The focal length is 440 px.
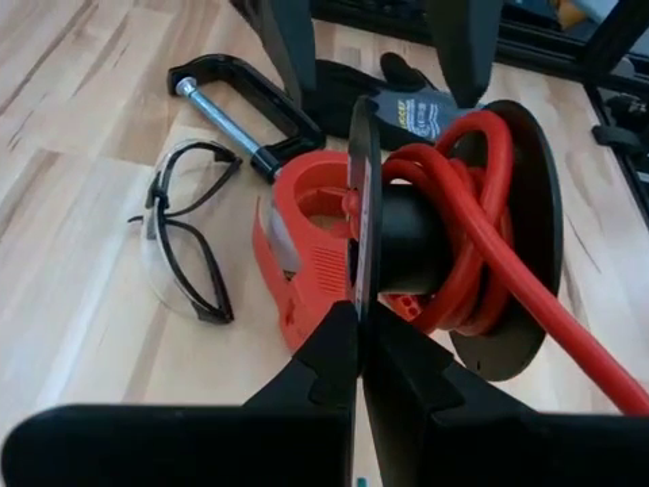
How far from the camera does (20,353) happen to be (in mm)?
239

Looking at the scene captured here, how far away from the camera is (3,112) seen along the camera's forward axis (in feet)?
1.09

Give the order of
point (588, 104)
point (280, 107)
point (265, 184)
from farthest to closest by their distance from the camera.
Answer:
1. point (588, 104)
2. point (280, 107)
3. point (265, 184)

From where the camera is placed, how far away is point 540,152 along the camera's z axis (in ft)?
0.37

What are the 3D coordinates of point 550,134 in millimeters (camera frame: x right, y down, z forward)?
(244, -117, 479)

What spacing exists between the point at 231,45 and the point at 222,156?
0.17m

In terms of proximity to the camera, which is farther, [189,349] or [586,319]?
[586,319]

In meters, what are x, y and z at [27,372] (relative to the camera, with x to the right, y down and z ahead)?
(-0.165, 0.072, 0.234)

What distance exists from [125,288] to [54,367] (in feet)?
0.20

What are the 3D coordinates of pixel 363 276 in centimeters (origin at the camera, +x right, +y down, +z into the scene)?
(0.9, 0.8, 10.0)

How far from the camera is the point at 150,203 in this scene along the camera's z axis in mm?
271

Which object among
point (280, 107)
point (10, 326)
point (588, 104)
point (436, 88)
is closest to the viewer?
point (10, 326)

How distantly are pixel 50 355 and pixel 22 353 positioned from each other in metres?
0.01

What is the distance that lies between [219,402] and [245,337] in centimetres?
4.2

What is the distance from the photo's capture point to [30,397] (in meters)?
0.23

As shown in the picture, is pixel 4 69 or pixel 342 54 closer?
pixel 4 69

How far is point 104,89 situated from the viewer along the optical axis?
1.223 feet

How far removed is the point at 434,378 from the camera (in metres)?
0.07

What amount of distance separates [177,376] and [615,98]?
24.37 inches

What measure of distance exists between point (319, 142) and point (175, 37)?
7.92 inches

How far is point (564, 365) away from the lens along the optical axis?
0.31 meters

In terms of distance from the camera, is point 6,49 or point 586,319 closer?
point 586,319

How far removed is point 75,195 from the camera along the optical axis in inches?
12.04
